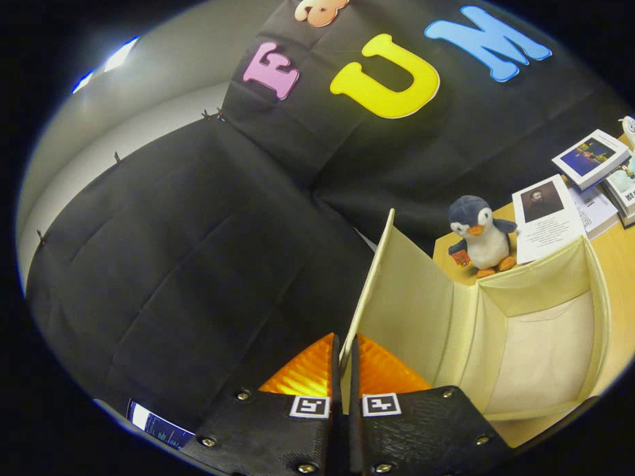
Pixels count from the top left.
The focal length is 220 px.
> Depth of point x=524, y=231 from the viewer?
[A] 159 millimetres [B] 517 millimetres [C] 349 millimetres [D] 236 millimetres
C
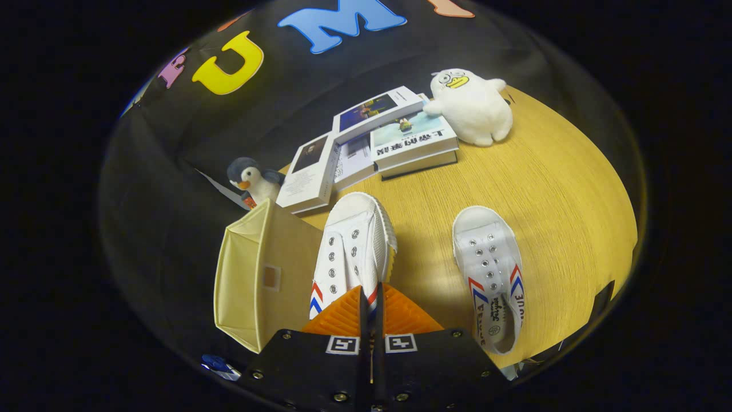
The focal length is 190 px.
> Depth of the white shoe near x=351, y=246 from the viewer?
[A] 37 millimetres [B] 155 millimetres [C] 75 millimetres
B
